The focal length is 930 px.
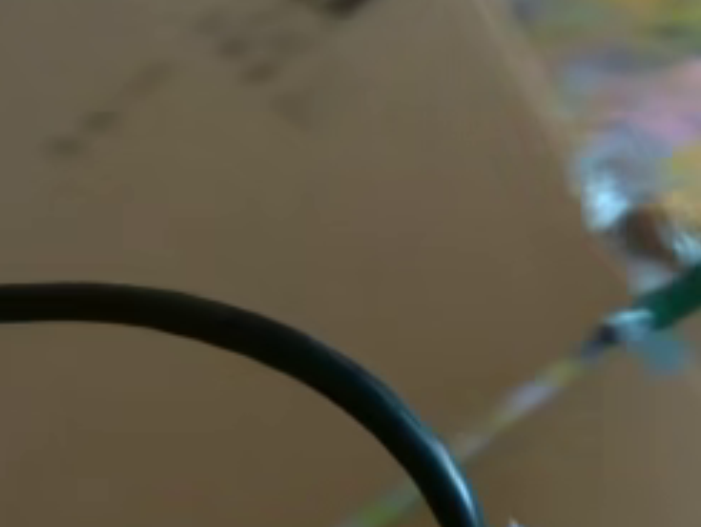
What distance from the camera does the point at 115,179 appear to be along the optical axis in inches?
21.19

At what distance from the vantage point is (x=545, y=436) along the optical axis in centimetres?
103.0

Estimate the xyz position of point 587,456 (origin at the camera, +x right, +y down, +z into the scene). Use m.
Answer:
(0.263, 0.214, 1.001)

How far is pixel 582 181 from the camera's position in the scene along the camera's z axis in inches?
29.88

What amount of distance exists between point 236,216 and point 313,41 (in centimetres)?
13.1

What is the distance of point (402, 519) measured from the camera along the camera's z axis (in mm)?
1079

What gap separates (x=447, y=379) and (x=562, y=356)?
165 mm

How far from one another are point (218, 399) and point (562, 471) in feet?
1.439

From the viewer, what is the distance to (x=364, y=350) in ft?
2.588

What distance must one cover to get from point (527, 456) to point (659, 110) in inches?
16.98

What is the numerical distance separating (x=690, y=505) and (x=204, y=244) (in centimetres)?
61.6

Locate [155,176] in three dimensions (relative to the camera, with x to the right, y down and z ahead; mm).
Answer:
(-107, -49, 550)

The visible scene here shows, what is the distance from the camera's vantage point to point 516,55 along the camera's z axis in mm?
604

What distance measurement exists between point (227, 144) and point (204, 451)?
1.096 ft

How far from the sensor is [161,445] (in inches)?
30.01

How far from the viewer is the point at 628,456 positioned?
98.1 cm

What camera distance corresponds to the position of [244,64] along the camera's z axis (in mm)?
518

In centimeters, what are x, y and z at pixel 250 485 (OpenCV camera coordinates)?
(-8.9, 20.5, 88.4)
